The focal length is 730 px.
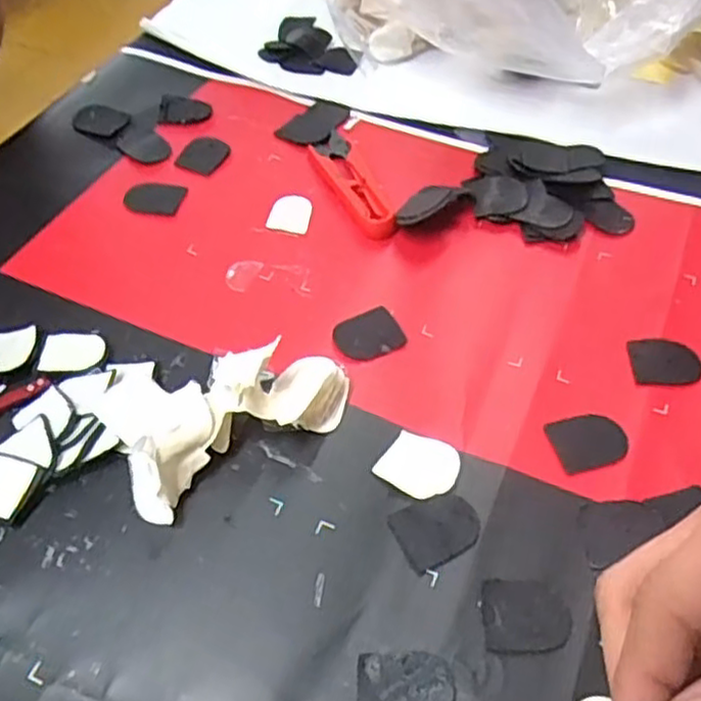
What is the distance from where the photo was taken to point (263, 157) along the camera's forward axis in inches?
18.51

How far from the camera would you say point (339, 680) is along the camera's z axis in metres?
0.268

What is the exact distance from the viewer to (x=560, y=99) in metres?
0.524

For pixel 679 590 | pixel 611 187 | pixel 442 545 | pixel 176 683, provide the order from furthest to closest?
pixel 611 187
pixel 442 545
pixel 176 683
pixel 679 590

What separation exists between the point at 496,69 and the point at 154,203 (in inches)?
10.19

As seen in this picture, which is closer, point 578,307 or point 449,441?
point 449,441

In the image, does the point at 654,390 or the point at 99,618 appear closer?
the point at 99,618

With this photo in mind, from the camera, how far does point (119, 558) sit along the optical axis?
29.2cm

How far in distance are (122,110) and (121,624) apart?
1.139 ft

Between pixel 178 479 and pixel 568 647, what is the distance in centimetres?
16.7

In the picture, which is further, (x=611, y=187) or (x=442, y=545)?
(x=611, y=187)

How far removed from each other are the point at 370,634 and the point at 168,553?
0.087 meters

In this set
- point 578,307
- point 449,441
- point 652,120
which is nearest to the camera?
point 449,441

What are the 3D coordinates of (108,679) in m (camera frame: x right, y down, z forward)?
(-0.088, 0.120, 0.266)

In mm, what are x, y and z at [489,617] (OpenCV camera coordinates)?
(54, 103, 282)

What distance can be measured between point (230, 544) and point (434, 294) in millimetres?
174

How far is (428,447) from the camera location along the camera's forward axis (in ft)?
1.063

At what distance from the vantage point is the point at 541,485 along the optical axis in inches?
12.55

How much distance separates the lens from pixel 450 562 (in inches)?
11.71

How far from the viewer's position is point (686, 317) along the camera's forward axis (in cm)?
37.8

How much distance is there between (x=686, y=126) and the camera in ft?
1.725

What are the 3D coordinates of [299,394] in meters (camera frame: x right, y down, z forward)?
(-0.023, 0.020, 0.329)

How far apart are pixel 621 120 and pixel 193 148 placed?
1.001 feet
